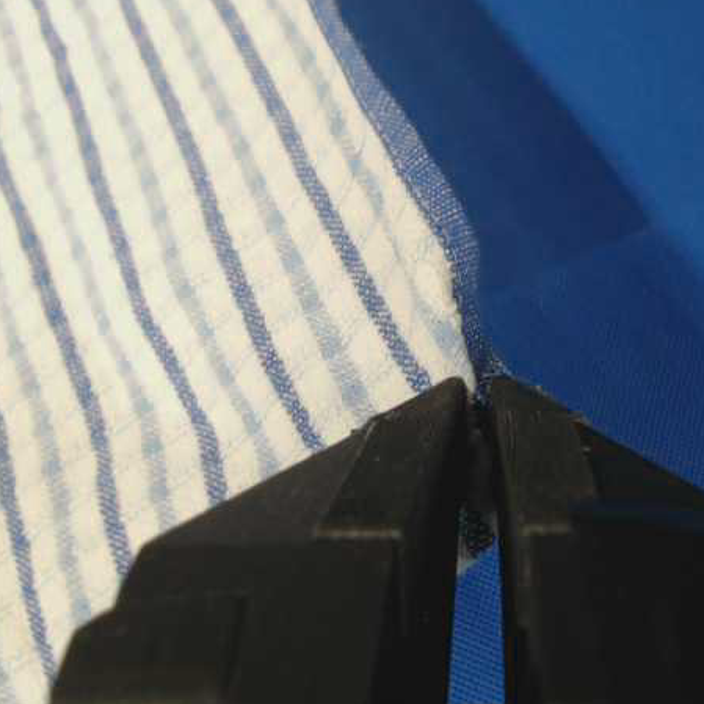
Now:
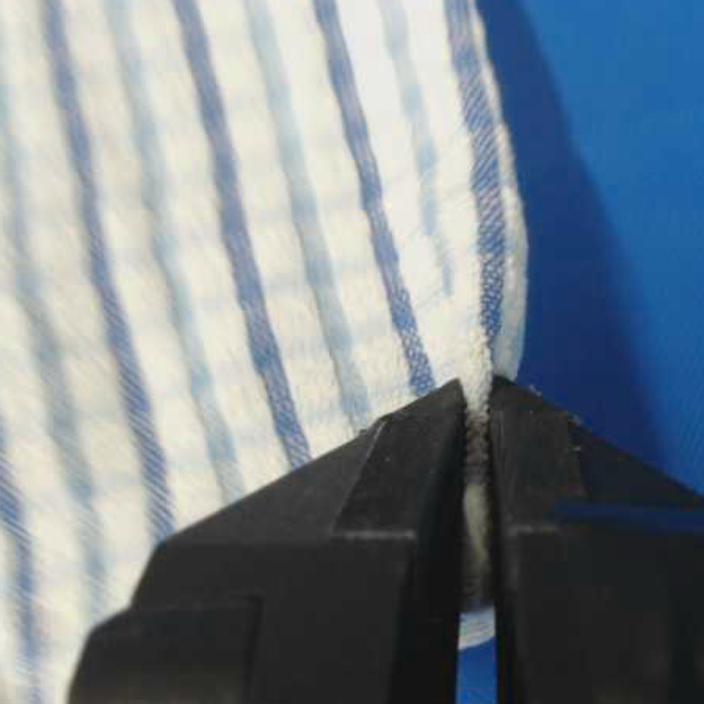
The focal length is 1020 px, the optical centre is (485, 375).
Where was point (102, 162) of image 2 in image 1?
out of view
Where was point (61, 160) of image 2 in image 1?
out of view
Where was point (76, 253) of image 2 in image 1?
out of view
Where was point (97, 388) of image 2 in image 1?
out of view
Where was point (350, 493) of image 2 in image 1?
on the gripper
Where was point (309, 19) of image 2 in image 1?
out of view
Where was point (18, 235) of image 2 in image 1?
out of view
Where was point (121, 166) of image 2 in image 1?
out of view
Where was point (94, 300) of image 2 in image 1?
out of view
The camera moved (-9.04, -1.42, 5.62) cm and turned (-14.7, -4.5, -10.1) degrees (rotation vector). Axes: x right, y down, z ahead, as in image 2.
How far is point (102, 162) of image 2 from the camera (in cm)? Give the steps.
Same point in image 1: out of view, so can't triangulate
Depth ≈ 19.5 cm
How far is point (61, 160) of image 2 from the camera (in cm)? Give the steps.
Same point in image 1: out of view, so can't triangulate
Depth ≈ 19.5 cm
